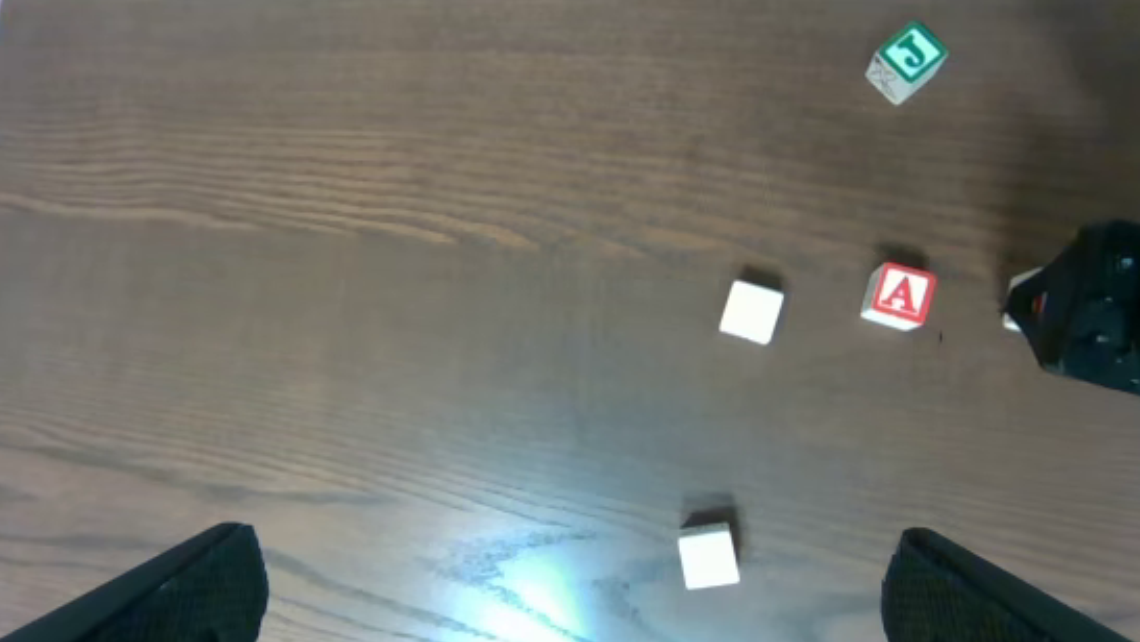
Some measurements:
In reality, the block is 3.4 cm wide.
